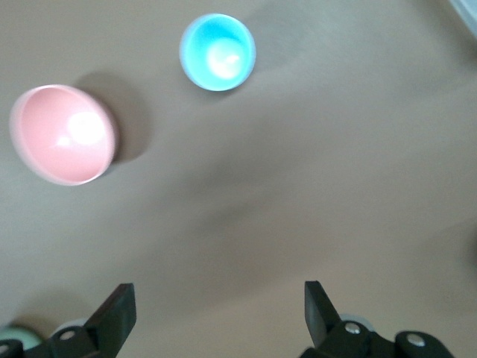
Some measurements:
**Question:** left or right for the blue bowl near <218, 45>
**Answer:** left

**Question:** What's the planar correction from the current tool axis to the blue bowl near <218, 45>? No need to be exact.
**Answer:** 2 centimetres left; 21 centimetres up

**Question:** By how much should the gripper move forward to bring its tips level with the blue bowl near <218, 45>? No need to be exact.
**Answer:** 24 centimetres

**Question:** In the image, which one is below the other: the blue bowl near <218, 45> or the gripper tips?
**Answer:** the gripper tips

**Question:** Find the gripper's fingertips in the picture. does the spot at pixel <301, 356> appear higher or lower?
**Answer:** lower

